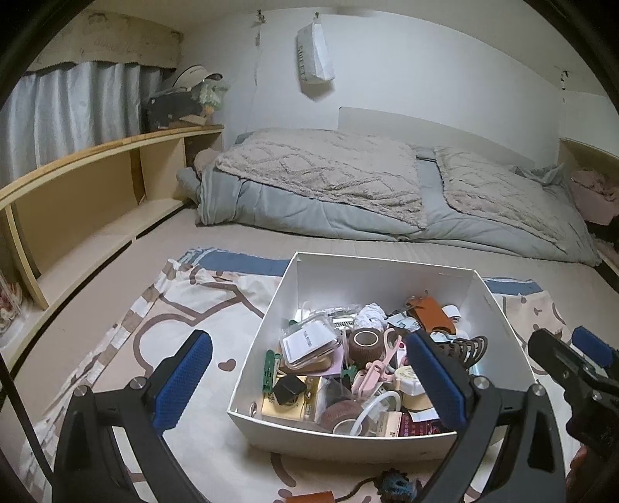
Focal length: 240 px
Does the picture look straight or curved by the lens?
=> Curved, like a wide-angle lens.
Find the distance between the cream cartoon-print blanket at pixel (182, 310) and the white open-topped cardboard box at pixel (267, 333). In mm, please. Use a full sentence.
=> The 3D distance between the cream cartoon-print blanket at pixel (182, 310) and the white open-topped cardboard box at pixel (267, 333) comes to 203 millimeters.
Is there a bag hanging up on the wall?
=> Yes, a white one.
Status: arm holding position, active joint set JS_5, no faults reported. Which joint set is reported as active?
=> The active joint set is JS_5.
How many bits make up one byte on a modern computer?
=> Eight bits.
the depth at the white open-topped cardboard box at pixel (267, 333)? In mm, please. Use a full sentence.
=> Judging by eye, the white open-topped cardboard box at pixel (267, 333) is 252 millimeters from the camera.
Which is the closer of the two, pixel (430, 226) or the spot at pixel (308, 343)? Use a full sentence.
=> Between the spot at pixel (308, 343) and pixel (430, 226), the nearer to the camera turns out to be the spot at pixel (308, 343).
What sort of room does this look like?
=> It looks like a bedroom, with pillows and bedding at the far end.
